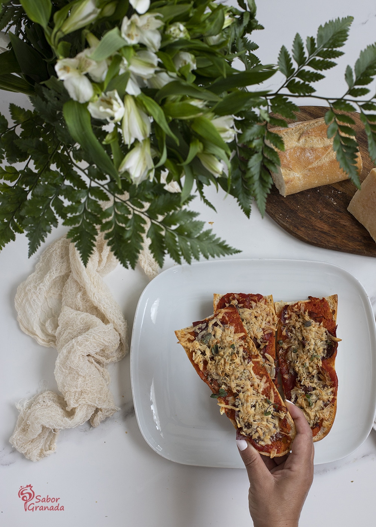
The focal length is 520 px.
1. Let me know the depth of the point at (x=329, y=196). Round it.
Around 33 inches.
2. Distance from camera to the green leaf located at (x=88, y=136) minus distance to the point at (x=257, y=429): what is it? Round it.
Around -10 inches.
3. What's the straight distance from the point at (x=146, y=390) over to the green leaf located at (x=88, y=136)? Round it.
Around 19 inches.
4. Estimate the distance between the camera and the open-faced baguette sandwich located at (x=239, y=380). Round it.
Around 28 inches.
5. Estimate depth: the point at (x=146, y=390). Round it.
Around 33 inches.
